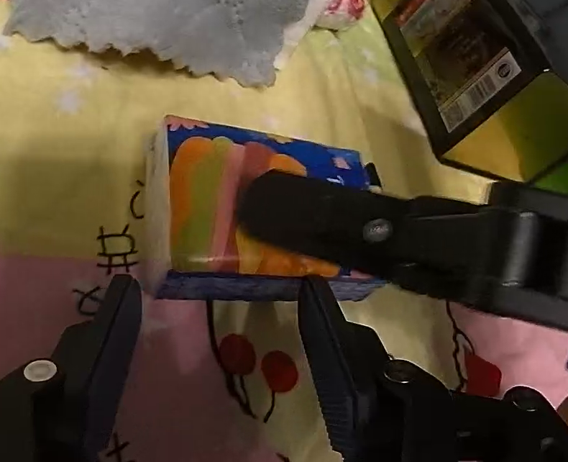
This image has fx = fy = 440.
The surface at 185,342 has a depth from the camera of 126 millimetres.
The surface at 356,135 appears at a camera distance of 217 millimetres.
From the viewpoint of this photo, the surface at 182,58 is 156 millimetres away.
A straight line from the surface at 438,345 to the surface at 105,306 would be 145 millimetres long.
